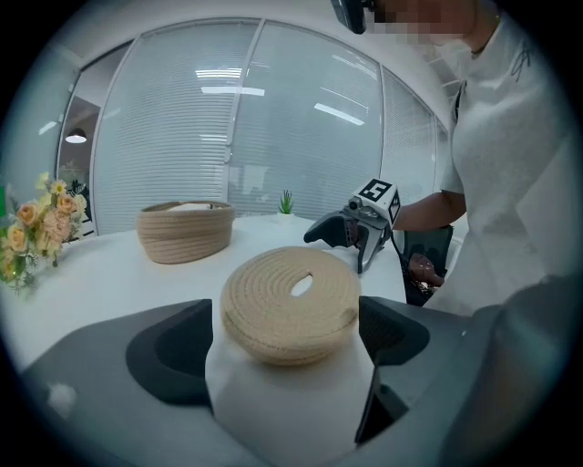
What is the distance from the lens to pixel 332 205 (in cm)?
90.2

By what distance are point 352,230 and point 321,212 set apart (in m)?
0.618

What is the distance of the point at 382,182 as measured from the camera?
242 millimetres

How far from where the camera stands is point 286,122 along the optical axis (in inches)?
26.18

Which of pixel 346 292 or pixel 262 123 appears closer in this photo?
pixel 346 292

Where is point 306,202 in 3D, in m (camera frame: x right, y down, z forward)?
(0.095, -0.199, 0.843)

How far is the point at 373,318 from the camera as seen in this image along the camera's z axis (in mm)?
63

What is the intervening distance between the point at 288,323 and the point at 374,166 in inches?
46.48

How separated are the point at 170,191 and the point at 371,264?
38.11 inches

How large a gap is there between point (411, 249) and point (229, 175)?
1539mm

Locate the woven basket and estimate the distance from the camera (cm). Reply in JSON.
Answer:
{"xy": [184, 230], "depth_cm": 18.0}

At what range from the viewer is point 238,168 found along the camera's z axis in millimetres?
679

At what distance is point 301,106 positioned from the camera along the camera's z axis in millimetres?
649

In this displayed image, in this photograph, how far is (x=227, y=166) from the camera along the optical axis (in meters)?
0.656

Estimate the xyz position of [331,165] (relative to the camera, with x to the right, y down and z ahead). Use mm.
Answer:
(256, -439, 812)

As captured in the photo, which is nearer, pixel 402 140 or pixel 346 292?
pixel 346 292

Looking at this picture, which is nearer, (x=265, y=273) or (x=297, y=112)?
(x=265, y=273)

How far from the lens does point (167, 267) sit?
16.8 cm
